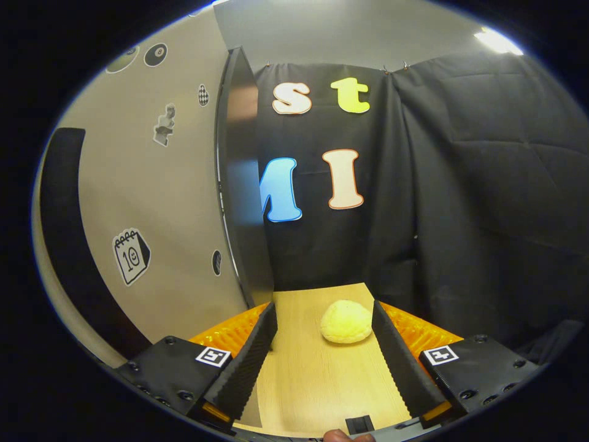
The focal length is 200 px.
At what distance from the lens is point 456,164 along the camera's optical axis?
0.548 metres

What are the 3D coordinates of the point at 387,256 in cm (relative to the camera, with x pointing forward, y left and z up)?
(86.2, -45.0, -19.7)

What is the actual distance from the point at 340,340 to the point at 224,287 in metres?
0.415

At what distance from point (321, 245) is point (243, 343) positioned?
83.6 cm

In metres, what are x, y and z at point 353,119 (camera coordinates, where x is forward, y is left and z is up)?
(0.838, -0.276, 0.590)

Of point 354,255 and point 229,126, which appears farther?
point 354,255

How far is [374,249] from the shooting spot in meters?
0.901

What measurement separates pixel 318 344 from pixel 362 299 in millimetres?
301

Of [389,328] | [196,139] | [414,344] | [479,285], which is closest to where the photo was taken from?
[414,344]

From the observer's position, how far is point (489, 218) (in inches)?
17.20

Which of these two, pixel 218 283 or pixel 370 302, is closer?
pixel 218 283

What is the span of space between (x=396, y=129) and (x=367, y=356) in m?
1.119

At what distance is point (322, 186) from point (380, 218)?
0.327 meters

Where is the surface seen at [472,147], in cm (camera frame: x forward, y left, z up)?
(45.9, -66.1, 33.7)

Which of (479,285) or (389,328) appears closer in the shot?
(389,328)

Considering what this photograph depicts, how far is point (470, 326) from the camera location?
0.445 metres

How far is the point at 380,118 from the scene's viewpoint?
839mm

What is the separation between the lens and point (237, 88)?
335mm

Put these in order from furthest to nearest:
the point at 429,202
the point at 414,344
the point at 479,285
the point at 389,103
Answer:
the point at 389,103 → the point at 429,202 → the point at 479,285 → the point at 414,344

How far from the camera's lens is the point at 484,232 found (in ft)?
1.503

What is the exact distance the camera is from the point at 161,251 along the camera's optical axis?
0.555 feet

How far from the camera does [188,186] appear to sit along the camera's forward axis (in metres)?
0.233

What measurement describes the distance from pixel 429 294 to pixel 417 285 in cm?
9.3
